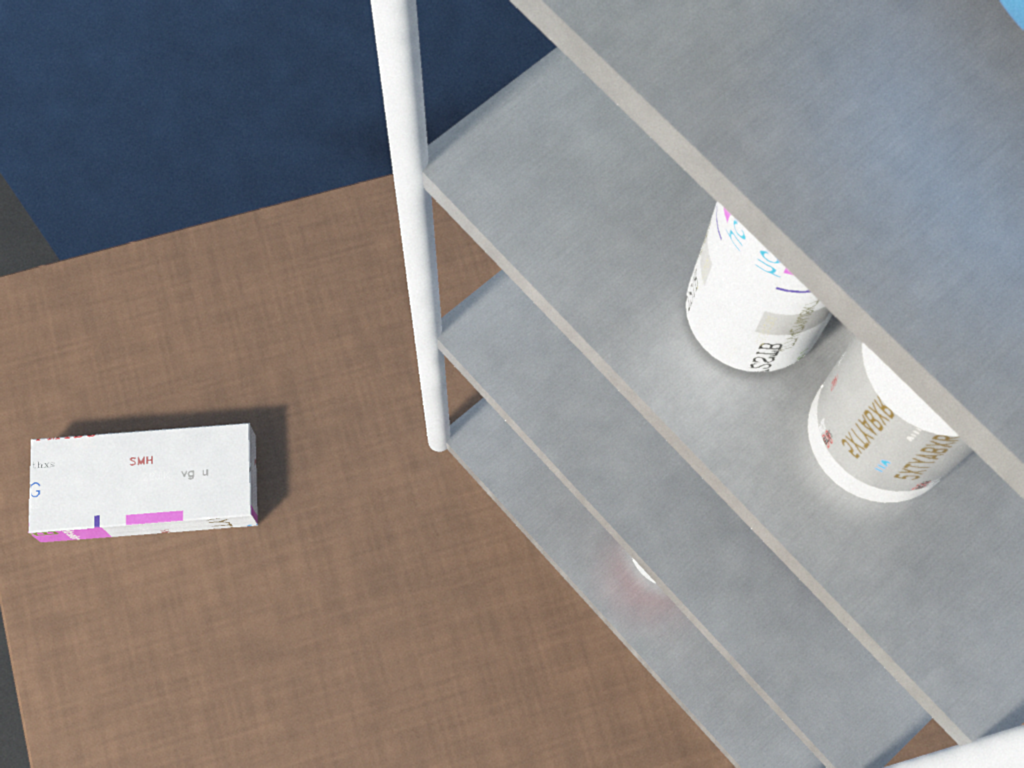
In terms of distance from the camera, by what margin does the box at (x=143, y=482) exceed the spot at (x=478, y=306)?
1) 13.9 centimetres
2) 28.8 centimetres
1)
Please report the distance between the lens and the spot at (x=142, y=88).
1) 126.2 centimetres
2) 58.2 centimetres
1)
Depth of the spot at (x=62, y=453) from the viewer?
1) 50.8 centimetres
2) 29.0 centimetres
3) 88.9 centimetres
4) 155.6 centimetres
3)
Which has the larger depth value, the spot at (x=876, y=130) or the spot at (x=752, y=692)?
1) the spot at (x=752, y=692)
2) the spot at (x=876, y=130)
1)
